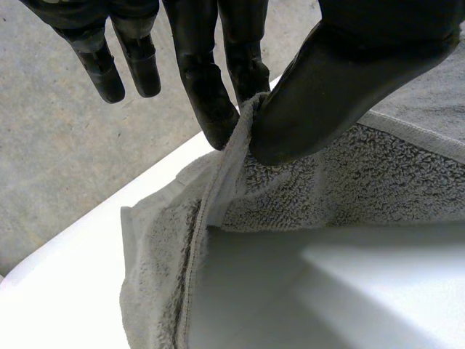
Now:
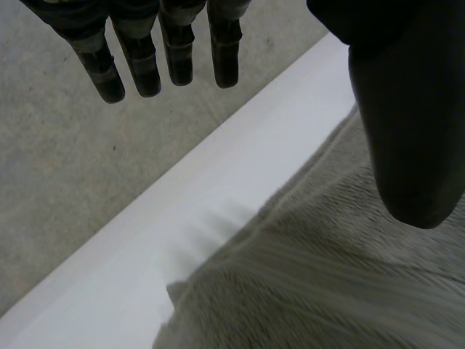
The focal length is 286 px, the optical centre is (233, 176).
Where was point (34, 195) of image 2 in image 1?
[51, 168]
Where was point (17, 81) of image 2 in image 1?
[45, 75]
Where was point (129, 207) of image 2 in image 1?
[128, 186]
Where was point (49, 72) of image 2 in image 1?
[70, 68]
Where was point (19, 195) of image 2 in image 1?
[39, 167]
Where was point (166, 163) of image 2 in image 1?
[162, 151]
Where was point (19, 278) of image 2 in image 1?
[34, 234]
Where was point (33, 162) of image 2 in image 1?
[52, 141]
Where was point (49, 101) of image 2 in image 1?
[69, 92]
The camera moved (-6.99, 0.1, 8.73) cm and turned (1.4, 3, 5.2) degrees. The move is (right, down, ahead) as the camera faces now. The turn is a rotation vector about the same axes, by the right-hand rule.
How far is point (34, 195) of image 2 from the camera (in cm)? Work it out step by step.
Same point in image 1: (51, 168)
Lens distortion: small
With the camera's turn undone = (51, 168) rotated by (-1.4, -3, -5.2) degrees = (30, 193)
Disparity in x = 30 − 34 = -4 px, too small to triangulate
Estimated depth ≈ 48.0 cm
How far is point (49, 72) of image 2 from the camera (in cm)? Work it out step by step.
Same point in image 1: (70, 68)
Lens distortion: small
With the camera's turn undone = (70, 68) rotated by (-1.4, -3, -5.2) degrees = (42, 89)
Disparity in y = 89 − 72 = 17 px
Pixels from centre = 89 − 176 = -87 px
Depth = (focal length × move down − pixels from centre × move ahead) / disparity = (286 × 0.1 − (-87) × 8.73) / 17 = (28.6 − (-759.51)) / 17 = 788.11 / 17 = 46.4 cm
